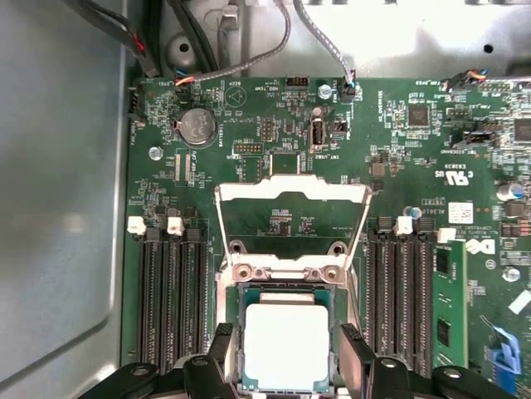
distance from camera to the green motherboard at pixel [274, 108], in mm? 185
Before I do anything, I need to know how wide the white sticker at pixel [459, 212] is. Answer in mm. 14
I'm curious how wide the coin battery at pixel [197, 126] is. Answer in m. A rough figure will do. 0.02
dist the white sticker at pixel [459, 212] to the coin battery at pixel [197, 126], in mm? 150
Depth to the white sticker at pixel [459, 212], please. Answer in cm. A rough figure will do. 18
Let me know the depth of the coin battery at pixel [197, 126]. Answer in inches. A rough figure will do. 7
